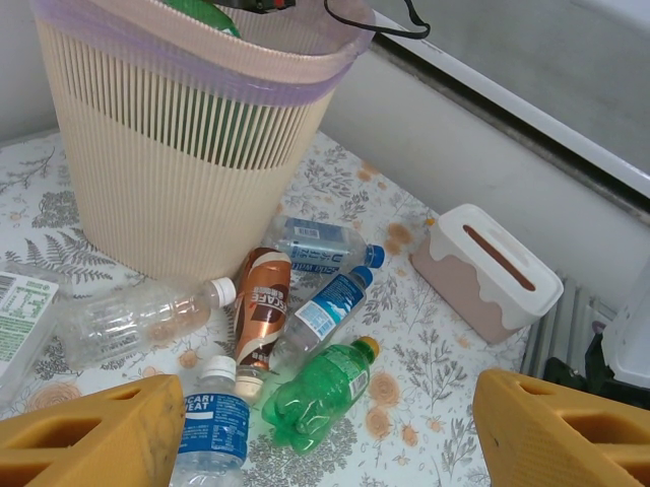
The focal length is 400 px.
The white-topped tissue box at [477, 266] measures 18 centimetres across.
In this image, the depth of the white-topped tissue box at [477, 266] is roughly 53 centimetres.
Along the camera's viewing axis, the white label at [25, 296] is 35 centimetres out.
